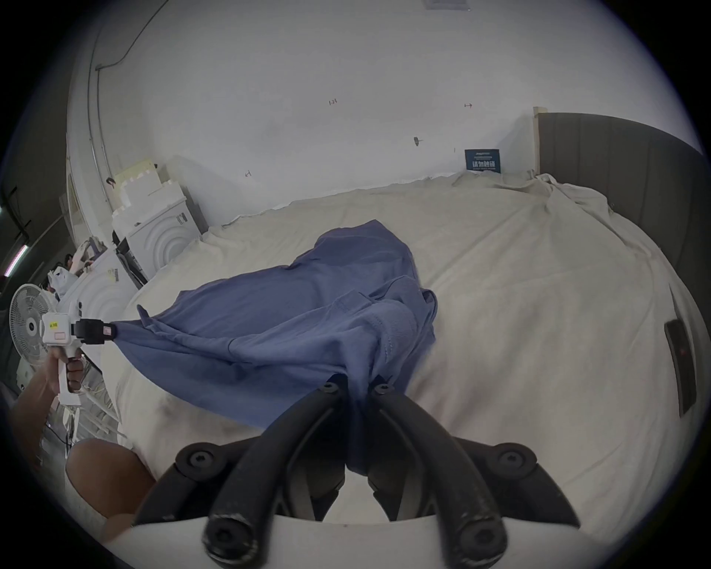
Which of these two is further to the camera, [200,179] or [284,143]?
[200,179]

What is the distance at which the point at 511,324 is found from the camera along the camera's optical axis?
19.5cm

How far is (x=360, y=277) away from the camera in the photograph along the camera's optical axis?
0.907ft

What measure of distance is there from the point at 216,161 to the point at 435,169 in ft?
4.340

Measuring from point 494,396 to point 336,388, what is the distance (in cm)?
15.7

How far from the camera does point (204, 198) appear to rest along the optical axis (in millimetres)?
1238

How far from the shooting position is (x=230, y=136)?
0.912 metres

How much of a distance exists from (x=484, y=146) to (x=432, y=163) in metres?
0.274

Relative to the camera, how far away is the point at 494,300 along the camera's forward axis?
22.6cm

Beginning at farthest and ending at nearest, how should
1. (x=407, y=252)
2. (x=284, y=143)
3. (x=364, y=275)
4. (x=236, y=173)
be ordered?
(x=236, y=173) → (x=284, y=143) → (x=407, y=252) → (x=364, y=275)

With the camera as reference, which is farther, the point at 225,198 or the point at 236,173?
the point at 225,198

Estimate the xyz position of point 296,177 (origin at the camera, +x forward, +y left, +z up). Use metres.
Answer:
(1.028, 0.320, 0.583)

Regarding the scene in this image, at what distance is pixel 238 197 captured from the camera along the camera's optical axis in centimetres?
118.0

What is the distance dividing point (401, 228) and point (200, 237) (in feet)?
4.237

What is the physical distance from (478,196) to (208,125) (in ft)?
5.058

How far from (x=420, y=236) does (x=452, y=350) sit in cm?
24.5

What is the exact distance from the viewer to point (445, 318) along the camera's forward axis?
0.232 meters

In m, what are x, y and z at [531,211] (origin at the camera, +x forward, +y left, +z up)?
(0.342, -0.389, 0.162)

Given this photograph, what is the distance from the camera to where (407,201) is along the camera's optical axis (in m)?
0.548

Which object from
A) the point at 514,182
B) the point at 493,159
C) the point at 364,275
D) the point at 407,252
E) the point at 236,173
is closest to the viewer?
the point at 364,275

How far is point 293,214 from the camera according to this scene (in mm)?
768

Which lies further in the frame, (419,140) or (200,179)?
(200,179)

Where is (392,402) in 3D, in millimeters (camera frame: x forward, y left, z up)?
(77, -15, -48)
